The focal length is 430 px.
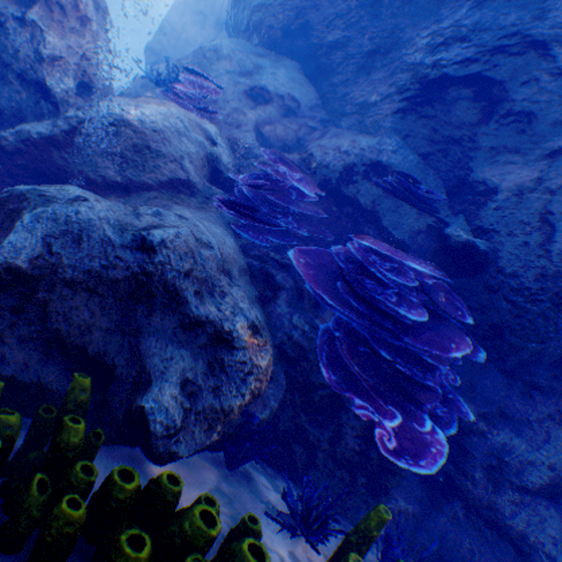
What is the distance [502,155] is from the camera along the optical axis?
5513 mm

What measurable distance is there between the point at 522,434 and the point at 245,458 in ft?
9.28

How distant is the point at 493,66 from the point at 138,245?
509 centimetres

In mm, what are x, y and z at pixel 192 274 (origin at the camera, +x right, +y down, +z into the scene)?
(-704, -64, 3318)

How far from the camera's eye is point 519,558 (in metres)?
4.69

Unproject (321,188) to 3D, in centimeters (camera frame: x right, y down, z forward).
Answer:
(58, -142, 647)

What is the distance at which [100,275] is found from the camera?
3.02 metres

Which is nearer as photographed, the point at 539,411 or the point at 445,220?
the point at 539,411

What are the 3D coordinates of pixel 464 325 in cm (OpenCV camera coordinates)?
(197, 44, 514)

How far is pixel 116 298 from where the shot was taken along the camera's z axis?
10.3ft

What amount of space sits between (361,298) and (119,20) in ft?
128

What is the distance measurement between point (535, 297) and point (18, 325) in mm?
4483

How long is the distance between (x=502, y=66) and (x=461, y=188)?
1.59 metres

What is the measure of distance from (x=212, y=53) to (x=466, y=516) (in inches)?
338

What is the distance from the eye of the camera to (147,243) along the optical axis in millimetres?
3160

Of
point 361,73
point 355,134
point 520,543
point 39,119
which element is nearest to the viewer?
point 520,543

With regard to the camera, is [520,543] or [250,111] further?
[250,111]

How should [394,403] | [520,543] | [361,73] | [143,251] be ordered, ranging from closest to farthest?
[143,251], [394,403], [520,543], [361,73]

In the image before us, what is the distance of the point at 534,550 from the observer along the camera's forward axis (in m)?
4.65

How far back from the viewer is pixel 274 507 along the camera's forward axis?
354 cm

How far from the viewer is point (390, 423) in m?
3.75

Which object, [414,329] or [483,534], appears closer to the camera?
[414,329]

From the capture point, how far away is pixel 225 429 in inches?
148
